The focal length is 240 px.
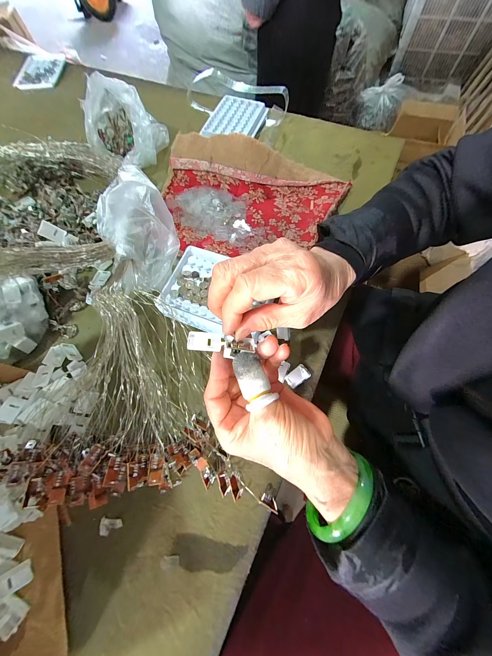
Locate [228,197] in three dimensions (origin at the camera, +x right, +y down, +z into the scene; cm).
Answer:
(-2.9, -20.8, 37.5)

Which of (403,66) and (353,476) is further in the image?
(403,66)

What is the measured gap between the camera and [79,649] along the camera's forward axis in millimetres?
202

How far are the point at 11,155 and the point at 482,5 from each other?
2695mm

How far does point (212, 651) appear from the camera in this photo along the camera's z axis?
0.658 feet

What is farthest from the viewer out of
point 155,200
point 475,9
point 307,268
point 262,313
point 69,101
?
point 475,9

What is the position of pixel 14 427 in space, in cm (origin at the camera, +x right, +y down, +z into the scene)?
(-24.8, 10.7, 25.2)

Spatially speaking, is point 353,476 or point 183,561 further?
point 183,561

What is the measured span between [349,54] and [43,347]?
1.702 meters

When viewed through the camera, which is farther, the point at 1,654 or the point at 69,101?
the point at 69,101

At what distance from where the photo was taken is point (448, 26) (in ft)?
5.050

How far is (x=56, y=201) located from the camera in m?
0.355

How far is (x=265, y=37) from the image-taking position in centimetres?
90.7

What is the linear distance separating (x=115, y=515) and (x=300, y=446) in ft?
0.690

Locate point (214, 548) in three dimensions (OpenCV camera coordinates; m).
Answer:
(-0.030, 0.212, 0.226)

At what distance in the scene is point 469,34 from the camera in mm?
1540

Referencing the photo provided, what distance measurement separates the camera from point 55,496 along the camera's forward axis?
0.200m

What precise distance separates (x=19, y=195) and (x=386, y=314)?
25.55 inches

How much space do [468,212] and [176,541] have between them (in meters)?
0.438

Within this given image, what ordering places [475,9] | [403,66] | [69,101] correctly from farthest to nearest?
1. [403,66]
2. [475,9]
3. [69,101]

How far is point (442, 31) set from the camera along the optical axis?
1569mm

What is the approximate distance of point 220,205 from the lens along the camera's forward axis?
36.6 centimetres

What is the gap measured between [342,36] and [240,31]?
453mm
